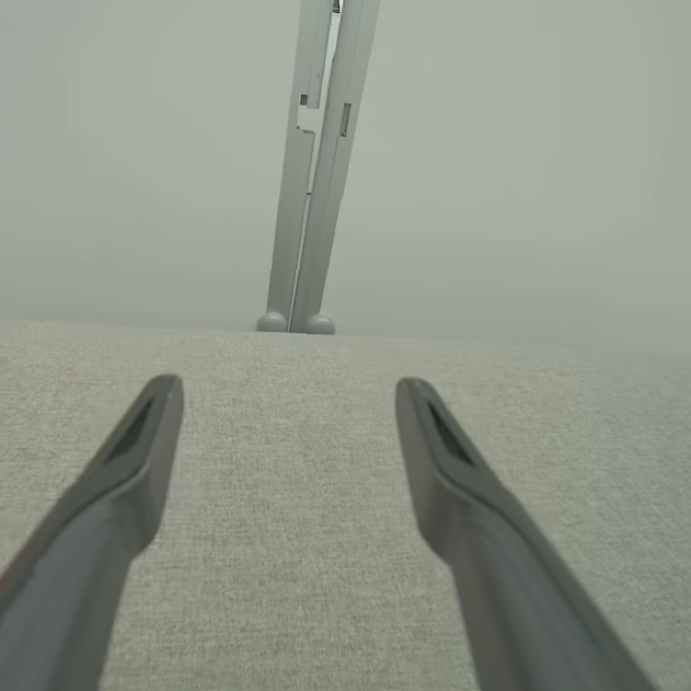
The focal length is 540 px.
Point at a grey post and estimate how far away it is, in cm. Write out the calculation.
Position in the image: (329, 160)
Edge pixels: (283, 155), (348, 164)
Apparent span = √((348 - 283)² + (164 - 155)²) = 66 px
True span ≈ 7.6 cm
Distance from the camera = focal length · true span / apparent span = 540 · 7.6 / 66 = 62.2 cm
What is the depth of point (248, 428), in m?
0.278
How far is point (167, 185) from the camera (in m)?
0.611
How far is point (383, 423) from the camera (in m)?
0.294
